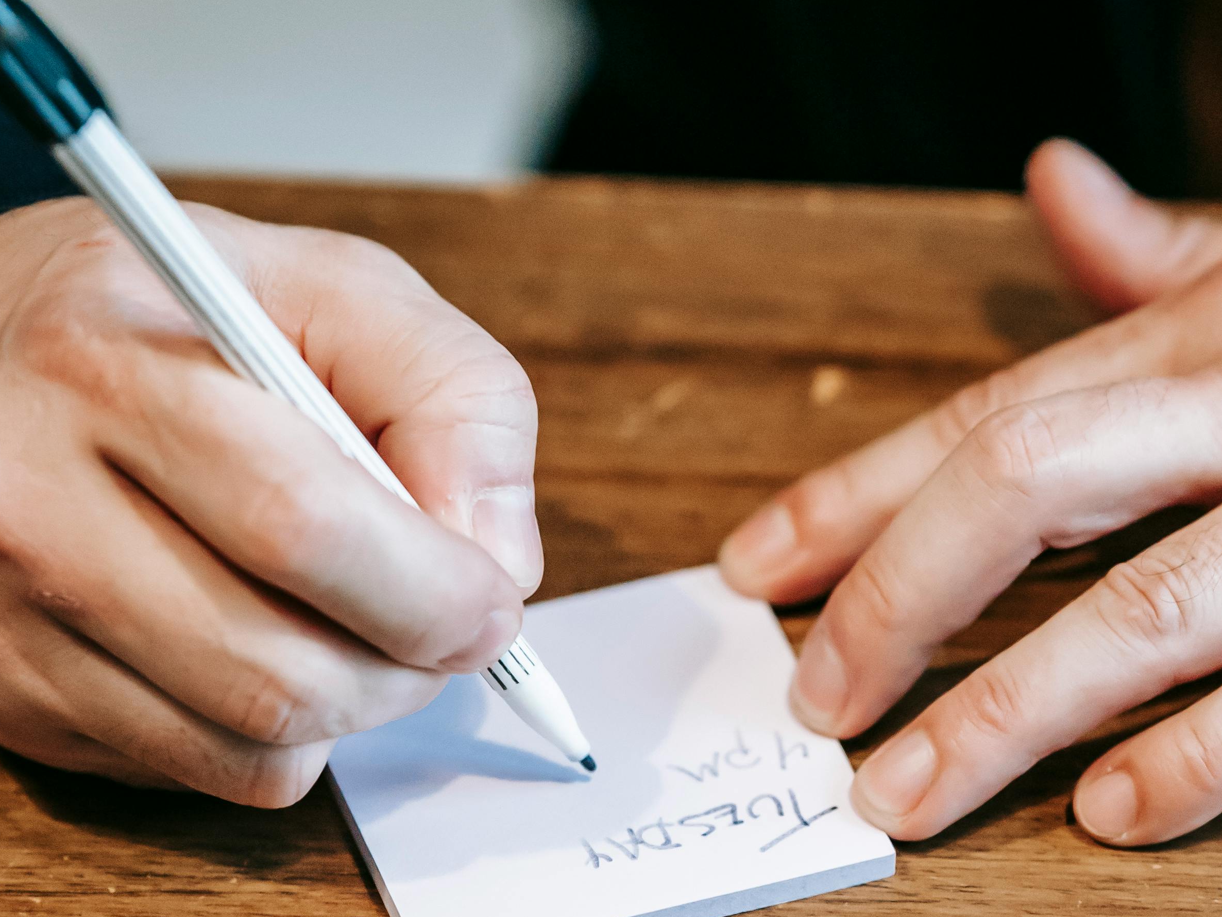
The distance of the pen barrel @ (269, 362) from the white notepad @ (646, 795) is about 8.4 centimetres.
